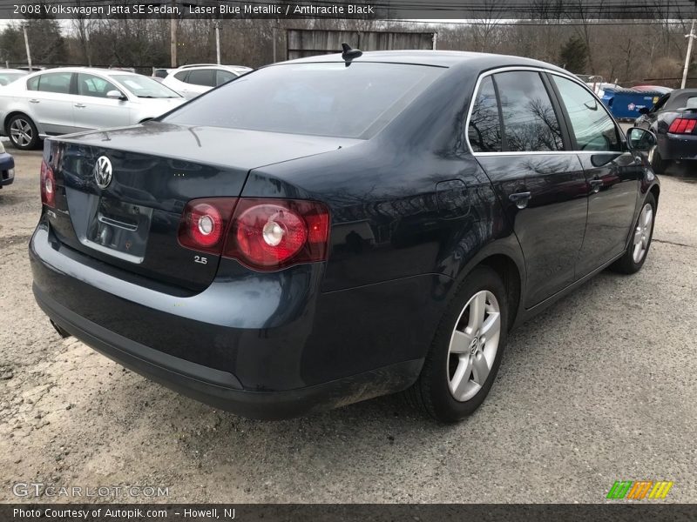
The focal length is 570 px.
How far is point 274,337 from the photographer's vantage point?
175cm

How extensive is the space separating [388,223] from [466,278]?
565 mm

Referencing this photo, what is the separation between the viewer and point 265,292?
177 centimetres

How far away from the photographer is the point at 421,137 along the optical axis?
7.33ft

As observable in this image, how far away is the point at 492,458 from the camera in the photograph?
2.36 m

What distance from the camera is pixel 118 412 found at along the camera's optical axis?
2617 mm

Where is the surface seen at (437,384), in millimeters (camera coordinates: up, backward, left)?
(-506, -2340, -366)

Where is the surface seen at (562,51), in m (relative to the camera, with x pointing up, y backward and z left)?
(18.25, -49.69, -18.63)

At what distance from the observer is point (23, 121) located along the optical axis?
10930mm

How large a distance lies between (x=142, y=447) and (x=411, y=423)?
1.17m

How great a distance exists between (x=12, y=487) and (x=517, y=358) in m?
2.51

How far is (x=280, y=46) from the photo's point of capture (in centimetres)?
5384

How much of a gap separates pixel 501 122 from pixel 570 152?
70cm

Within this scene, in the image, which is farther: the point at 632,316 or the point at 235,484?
the point at 632,316

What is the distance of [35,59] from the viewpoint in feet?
178

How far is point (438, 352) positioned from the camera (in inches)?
89.7

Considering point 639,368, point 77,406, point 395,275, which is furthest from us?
point 639,368

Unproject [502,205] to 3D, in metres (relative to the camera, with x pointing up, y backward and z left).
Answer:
(0.24, -2.49, -0.67)

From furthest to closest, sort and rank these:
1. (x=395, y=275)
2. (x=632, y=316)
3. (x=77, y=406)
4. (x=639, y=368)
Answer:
(x=632, y=316)
(x=639, y=368)
(x=77, y=406)
(x=395, y=275)

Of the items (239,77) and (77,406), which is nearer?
(77,406)

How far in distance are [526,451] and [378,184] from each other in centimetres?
132

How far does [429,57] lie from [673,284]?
9.89 ft

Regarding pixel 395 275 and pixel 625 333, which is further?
pixel 625 333
